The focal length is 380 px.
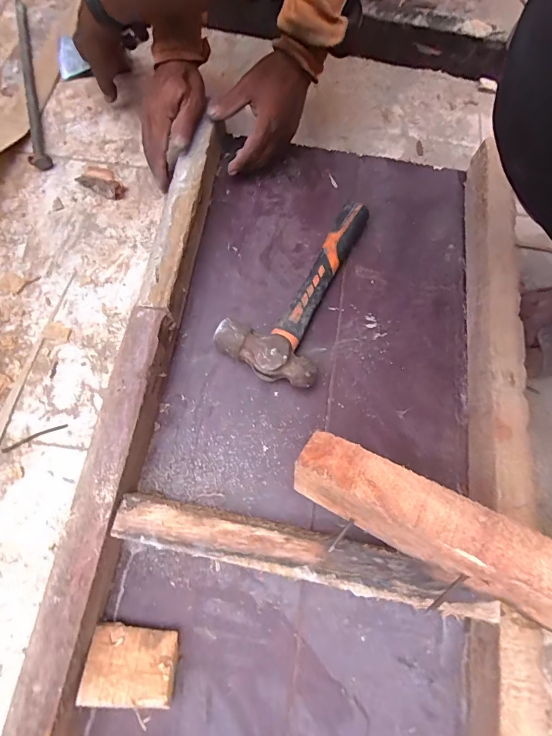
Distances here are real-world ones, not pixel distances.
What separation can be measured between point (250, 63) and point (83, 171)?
1.085ft

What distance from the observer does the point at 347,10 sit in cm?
42.2

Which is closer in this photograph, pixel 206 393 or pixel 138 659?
pixel 138 659

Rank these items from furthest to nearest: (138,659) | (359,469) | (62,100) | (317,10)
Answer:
(62,100) > (317,10) > (138,659) > (359,469)

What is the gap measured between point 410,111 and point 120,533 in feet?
2.265

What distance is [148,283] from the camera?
405 millimetres

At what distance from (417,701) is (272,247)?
1.619 ft

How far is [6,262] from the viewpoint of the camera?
0.484 m

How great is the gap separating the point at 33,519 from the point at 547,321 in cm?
62.9

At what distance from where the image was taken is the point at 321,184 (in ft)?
1.720

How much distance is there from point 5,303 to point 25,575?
31.5 centimetres

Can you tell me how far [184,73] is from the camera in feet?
1.412

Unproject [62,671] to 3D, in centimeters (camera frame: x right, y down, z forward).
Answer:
(-17.0, 24.1, 30.2)

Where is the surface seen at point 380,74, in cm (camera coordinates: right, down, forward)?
(16.5, -46.8, 61.4)

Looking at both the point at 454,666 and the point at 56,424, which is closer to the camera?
the point at 454,666

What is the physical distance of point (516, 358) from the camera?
0.406 m

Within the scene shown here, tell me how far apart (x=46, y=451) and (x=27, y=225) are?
1.002 feet

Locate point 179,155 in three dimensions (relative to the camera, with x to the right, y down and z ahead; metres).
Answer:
(-0.115, -0.252, 0.448)

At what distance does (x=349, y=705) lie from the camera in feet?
1.160

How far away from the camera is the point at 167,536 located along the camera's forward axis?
33.6 centimetres

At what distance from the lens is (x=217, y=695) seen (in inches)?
13.77

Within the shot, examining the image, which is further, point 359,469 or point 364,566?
point 364,566

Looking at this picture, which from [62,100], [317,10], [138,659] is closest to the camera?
[138,659]
